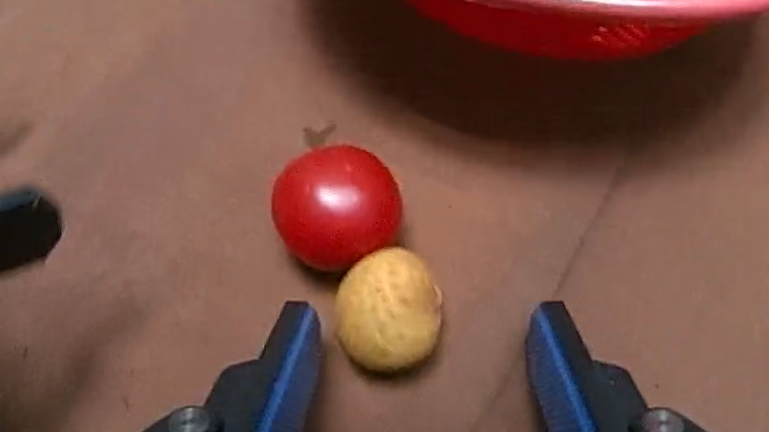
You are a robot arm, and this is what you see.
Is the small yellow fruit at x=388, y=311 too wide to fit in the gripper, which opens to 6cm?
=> no
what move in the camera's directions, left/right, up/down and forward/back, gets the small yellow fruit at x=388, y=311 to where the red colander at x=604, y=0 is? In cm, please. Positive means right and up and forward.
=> (4.4, 6.4, -0.4)
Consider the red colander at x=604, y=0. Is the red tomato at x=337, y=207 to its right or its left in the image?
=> left
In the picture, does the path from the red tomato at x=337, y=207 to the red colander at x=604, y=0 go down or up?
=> up
